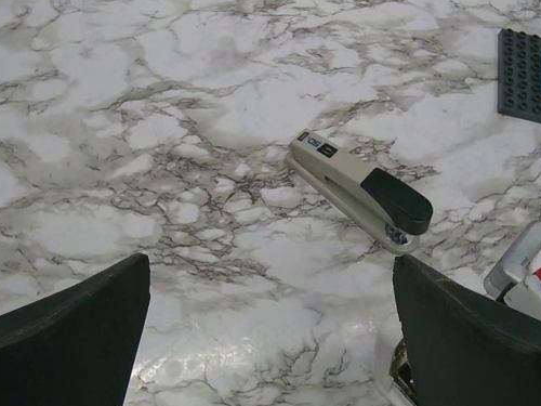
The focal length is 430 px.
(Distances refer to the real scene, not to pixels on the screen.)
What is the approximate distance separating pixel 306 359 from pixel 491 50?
428 mm

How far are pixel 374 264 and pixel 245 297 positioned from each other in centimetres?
12.1

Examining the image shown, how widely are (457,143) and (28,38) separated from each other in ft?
1.591

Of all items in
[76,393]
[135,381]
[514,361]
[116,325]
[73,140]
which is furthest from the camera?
[73,140]

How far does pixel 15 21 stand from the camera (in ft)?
1.617

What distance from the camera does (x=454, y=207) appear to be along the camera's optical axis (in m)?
0.411

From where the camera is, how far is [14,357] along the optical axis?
77 millimetres

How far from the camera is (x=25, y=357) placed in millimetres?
79

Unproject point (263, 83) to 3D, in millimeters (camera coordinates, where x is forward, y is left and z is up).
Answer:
(468, 7, 130)

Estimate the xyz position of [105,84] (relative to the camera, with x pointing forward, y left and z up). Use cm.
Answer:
(45.9, 17.5, 12.5)

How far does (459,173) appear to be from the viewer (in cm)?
42.8

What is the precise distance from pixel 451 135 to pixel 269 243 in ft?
0.760

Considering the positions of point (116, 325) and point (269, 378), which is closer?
point (116, 325)

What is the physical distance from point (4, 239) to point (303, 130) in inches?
11.25

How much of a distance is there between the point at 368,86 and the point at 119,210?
295 millimetres

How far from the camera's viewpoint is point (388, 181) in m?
0.359

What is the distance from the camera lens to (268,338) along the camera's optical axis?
35.3cm

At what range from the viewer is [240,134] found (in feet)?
1.438

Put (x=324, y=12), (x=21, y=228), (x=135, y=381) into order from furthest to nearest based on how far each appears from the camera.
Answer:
(x=324, y=12), (x=21, y=228), (x=135, y=381)

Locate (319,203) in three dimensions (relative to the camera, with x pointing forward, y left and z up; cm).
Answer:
(40.8, -4.8, 0.0)

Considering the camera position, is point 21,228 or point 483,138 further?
point 483,138

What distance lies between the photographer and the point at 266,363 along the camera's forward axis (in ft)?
1.129

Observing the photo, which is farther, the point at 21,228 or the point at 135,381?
the point at 21,228
